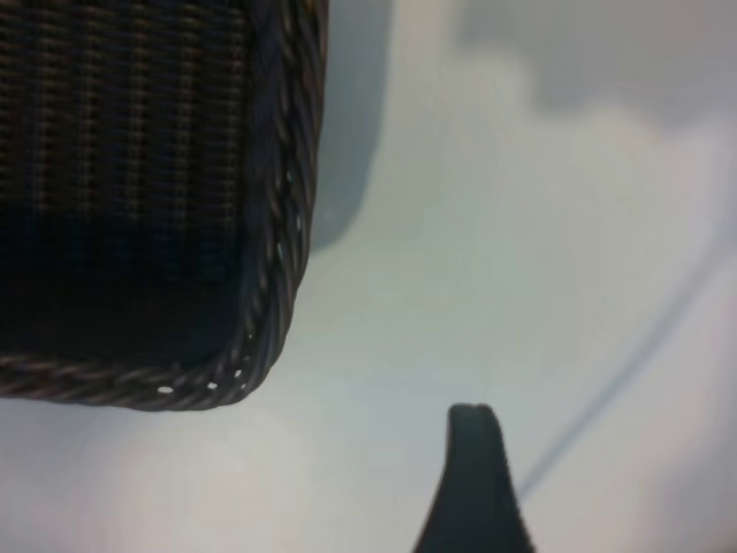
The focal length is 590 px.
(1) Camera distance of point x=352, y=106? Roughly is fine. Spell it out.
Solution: Two hundred ninety-six millimetres
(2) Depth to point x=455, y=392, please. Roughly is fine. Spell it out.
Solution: Three hundred seven millimetres
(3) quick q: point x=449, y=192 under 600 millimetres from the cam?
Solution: Yes
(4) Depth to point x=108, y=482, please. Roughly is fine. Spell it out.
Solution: Three hundred seven millimetres
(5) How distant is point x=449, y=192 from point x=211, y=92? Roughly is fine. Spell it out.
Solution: One hundred twenty-four millimetres
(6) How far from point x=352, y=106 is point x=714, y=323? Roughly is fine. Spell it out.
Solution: Two hundred fourteen millimetres
